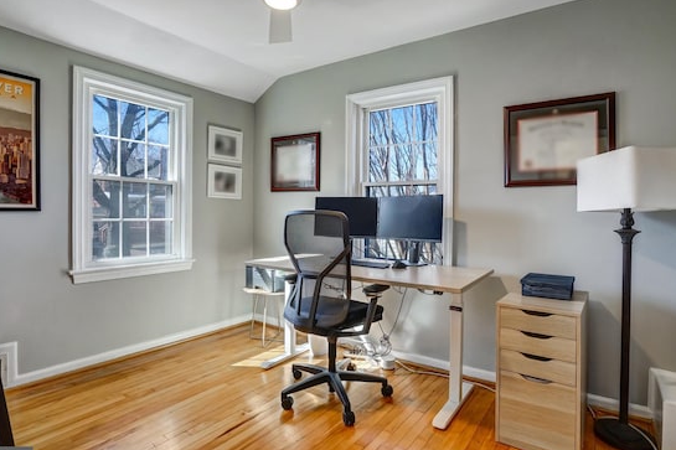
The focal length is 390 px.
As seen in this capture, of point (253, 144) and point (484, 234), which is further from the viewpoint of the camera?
point (253, 144)

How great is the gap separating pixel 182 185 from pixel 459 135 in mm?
2404

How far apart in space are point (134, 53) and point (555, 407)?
3.58 metres

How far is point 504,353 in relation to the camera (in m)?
2.06

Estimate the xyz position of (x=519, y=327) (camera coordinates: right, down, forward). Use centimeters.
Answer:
(93, 52, 203)

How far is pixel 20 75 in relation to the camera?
256 cm

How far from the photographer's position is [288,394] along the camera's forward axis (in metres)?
2.42

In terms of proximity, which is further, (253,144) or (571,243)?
(253,144)

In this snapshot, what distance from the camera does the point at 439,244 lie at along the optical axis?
3009 mm

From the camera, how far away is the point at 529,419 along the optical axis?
1.98 metres

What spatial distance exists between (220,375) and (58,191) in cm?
172

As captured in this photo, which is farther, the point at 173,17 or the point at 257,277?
the point at 257,277

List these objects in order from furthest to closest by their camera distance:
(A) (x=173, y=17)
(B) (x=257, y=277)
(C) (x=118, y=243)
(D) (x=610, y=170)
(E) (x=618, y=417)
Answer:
(B) (x=257, y=277) > (C) (x=118, y=243) > (A) (x=173, y=17) > (E) (x=618, y=417) > (D) (x=610, y=170)

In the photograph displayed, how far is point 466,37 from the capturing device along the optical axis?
277 centimetres

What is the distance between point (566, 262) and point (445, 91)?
1.43 meters

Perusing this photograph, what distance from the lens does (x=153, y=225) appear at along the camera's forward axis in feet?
11.3

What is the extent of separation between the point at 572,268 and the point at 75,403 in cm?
315

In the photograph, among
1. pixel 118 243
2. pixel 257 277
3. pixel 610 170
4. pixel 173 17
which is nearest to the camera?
pixel 610 170

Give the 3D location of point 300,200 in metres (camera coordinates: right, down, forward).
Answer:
(-0.35, -0.24, 3.74)

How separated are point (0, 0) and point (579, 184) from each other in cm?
345

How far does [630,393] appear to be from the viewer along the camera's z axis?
231 centimetres

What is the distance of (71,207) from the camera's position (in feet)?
9.33

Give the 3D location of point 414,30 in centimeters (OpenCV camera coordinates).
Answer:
(56, -142, 282)
